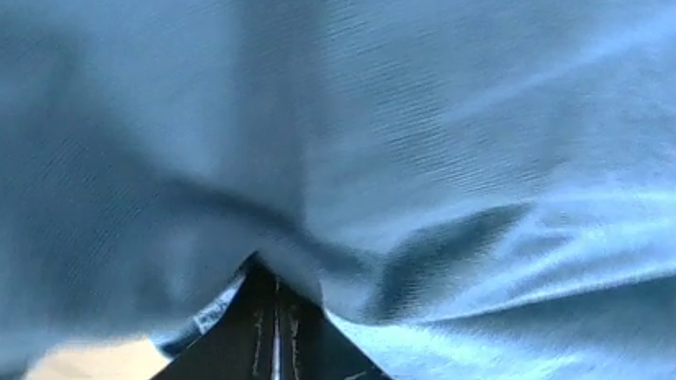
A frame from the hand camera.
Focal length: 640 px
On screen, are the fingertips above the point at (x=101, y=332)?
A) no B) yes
B
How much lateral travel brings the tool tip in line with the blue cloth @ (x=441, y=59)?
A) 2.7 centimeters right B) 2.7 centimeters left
A
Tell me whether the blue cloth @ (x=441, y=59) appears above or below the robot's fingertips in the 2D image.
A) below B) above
B
